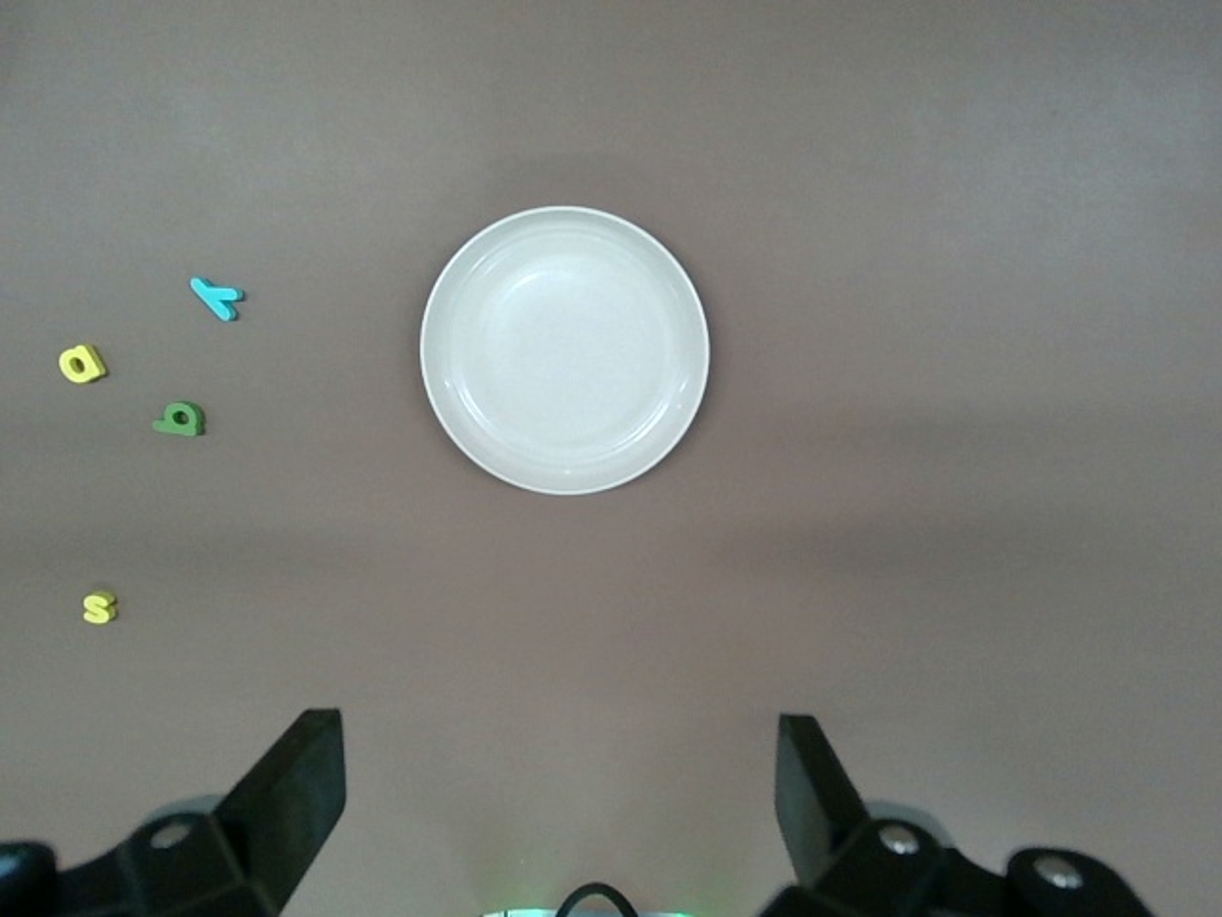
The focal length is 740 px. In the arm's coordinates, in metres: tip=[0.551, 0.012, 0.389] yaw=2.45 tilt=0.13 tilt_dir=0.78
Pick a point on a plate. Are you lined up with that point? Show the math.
Plate: at (566, 333)
Spot straight below the gripper: (602, 417)
Offset right in the picture: about -0.024 m
Offset up in the picture: about 0.061 m
Picture right, in the arm's axes = (cos(yaw), sin(yaw)) = (cos(2.45), sin(2.45)) = (-0.770, 0.638)
Picture up, in the arm's axes = (-sin(yaw), cos(yaw)) = (-0.638, -0.770)
Move = offset right * picture right + offset up * picture up = -0.024 * (-0.770, 0.638) + 0.061 * (-0.638, -0.770) = (-0.020, -0.062) m
Goal = tip + move = (0.551, 0.012) + (-0.020, -0.062) = (0.531, -0.050) m
Distance to move = sqrt((-0.020)^2 + (-0.062)^2) = 0.065 m
Lined up (within 0.02 m)? 0.065 >= 0.02, so no
